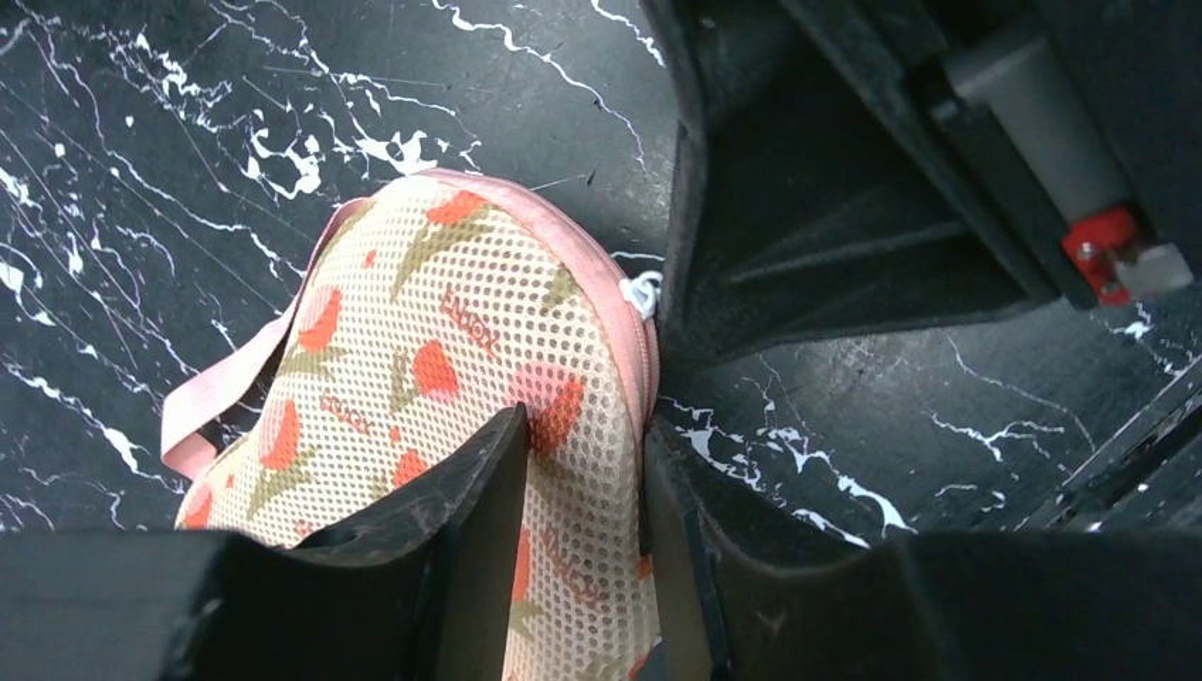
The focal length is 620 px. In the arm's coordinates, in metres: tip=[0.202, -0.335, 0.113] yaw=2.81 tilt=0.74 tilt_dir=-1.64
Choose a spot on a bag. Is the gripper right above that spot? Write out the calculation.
Bag: pixel (469, 311)
Where the gripper would land: (582, 423)
Offset right in the picture ≈ -0.029 m
Offset up in the picture ≈ 0.026 m
Picture right, in the arm's axes = (cos(yaw), sin(yaw)) = (cos(2.81), sin(2.81)) = (-0.946, 0.326)
Picture up, in the arm's axes = (-sin(yaw), cos(yaw)) = (-0.326, -0.946)
Move = offset right × picture right + offset up × picture up = -0.029 × (-0.946, 0.326) + 0.026 × (-0.326, -0.946) = (0.019, -0.034) m
Goal = tip + move = (0.202, -0.335) + (0.019, -0.034) = (0.221, -0.369) m
Length of the move = √(0.019² + (-0.034)²) = 0.039 m
Lined up (within 0.02 m)? 0.039 ≥ 0.02, so no
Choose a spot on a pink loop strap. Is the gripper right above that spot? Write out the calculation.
Pink loop strap: pixel (214, 389)
Where the gripper would land: (582, 423)
Offset right in the picture ≈ -0.209 m
Offset up in the picture ≈ -0.025 m (measured in the arm's xy plane; from this camera angle, the point appears above the landing spot)
Picture right, in the arm's axes = (cos(yaw), sin(yaw)) = (cos(2.81), sin(2.81)) = (-0.946, 0.326)
Picture up, in the arm's axes = (-sin(yaw), cos(yaw)) = (-0.326, -0.946)
Move = offset right × picture right + offset up × picture up = -0.209 × (-0.946, 0.326) + (-0.025) × (-0.326, -0.946) = (0.206, -0.044) m
Goal = tip + move = (0.202, -0.335) + (0.206, -0.044) = (0.408, -0.379) m
Length of the move = √(0.206² + (-0.044)²) = 0.211 m
Lined up (within 0.02 m)? 0.211 ≥ 0.02, so no
